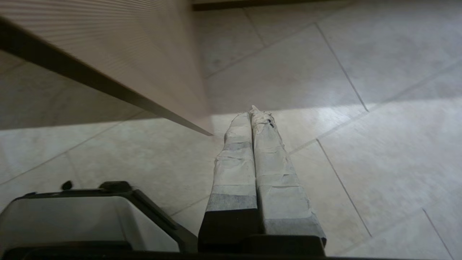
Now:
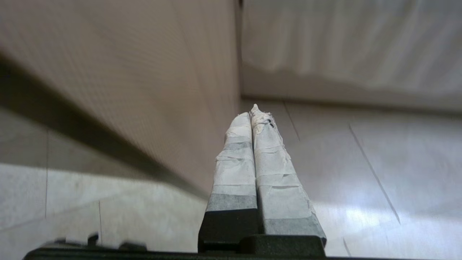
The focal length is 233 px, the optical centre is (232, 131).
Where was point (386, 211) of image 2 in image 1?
[355, 106]
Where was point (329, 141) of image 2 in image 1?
[296, 43]
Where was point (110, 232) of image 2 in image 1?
[88, 178]
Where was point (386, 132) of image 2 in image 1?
[354, 23]
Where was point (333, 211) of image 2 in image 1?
[306, 115]
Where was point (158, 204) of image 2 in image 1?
[129, 141]
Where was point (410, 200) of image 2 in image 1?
[377, 89]
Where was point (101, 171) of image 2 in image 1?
[57, 121]
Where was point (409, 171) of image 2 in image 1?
[376, 61]
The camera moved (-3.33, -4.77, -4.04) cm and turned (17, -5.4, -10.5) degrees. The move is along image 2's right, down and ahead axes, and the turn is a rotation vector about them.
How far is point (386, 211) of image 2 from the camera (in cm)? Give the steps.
Match in image 1: (355, 106)
Lens distortion: small
Corrected for the turn = (355, 106) rotated by (-17, 5.4, 10.5) degrees = (385, 203)
Disparity in y = 203 - 211 = -8 px, too small to triangulate
Depth ≈ 73.8 cm
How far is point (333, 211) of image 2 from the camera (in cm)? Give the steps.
Match in image 1: (306, 115)
Lens distortion: small
Corrected for the turn = (306, 115) rotated by (-17, 5.4, 10.5) degrees = (329, 203)
Disparity in y = 203 - 211 = -8 px, too small to triangulate
Depth ≈ 74.7 cm
